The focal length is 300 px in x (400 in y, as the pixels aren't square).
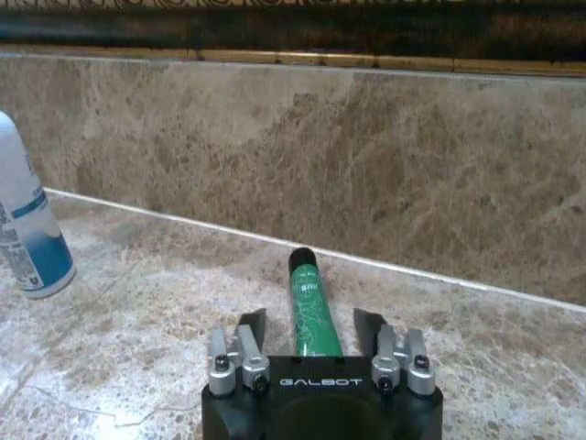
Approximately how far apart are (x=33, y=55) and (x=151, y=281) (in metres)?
0.231

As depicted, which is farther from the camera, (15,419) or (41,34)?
(41,34)

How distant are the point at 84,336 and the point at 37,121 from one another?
24.4 centimetres

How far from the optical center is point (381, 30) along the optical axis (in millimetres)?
202

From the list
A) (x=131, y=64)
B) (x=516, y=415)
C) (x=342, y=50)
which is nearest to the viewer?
(x=516, y=415)

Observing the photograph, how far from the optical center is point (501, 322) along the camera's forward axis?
0.219 m

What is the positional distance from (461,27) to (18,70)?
0.432 m

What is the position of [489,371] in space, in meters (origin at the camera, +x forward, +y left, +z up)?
(0.193, -0.127, -0.072)

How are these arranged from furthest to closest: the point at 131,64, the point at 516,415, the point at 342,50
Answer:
the point at 131,64 → the point at 342,50 → the point at 516,415

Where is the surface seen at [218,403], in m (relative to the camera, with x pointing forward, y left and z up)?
(0.115, 0.030, -0.052)

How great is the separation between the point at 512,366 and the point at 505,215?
7.9 cm

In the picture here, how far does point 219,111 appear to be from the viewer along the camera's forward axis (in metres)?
0.264

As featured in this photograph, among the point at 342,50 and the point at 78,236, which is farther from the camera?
the point at 78,236

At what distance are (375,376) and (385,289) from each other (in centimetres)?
13.1

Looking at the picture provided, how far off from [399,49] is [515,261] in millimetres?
150

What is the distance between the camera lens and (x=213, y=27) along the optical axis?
0.237 m

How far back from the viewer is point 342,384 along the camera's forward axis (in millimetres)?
124

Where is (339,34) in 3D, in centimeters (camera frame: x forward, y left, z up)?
(21.2, -3.1, 10.2)

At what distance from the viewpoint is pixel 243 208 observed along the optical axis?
29.5cm

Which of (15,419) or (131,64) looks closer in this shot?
(15,419)

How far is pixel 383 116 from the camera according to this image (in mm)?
221

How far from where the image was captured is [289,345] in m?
0.213

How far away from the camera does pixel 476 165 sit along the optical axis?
21.2 centimetres
